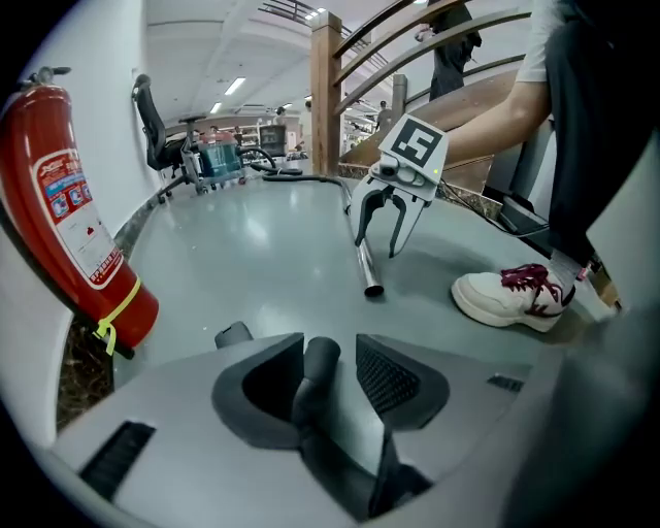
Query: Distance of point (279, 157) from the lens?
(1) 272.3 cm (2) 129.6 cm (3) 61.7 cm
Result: (1) 272.3 cm
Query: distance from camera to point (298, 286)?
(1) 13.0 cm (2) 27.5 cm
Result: (2) 27.5 cm
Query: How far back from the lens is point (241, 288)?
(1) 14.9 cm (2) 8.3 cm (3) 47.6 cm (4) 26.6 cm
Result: (4) 26.6 cm
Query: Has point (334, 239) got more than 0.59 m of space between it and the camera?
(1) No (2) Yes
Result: (1) No
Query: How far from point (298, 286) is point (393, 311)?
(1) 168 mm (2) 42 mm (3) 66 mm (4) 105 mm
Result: (1) 168 mm
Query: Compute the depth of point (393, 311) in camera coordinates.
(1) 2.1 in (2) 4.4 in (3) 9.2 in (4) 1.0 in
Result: (3) 9.2 in
